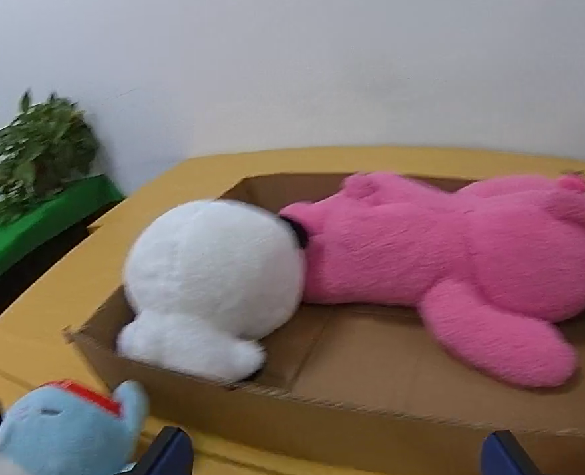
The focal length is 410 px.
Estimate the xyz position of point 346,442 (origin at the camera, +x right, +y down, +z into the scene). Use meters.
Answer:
(0.031, 0.124, 0.224)

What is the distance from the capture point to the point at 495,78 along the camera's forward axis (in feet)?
2.450

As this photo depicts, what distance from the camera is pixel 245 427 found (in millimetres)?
256

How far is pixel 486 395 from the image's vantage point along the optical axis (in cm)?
27.3

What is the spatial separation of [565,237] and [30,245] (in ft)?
3.988

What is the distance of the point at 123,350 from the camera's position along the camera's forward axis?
13.24 inches

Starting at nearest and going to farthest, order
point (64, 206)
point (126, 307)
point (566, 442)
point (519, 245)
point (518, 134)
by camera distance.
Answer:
point (566, 442) → point (519, 245) → point (126, 307) → point (518, 134) → point (64, 206)

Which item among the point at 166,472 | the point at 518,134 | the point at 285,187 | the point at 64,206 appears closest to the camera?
the point at 166,472

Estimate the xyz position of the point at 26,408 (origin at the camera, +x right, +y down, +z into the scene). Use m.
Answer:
(-0.186, 0.104, 0.220)

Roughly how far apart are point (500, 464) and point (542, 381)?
0.736ft

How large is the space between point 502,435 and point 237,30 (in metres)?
1.001

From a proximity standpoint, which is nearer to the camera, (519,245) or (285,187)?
(519,245)

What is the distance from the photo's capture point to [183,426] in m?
0.302

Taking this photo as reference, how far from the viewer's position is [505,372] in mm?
271

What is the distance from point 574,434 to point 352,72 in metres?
0.851

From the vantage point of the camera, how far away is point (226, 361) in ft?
0.982

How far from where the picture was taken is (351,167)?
812mm

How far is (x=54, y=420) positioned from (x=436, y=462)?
9.72 inches

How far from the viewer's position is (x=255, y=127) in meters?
1.017

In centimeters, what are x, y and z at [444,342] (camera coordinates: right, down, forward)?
(12.5, 8.4, 31.1)

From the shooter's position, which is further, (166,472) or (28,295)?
(28,295)

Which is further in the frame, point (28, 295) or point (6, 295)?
point (6, 295)

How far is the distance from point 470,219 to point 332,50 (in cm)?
66.2
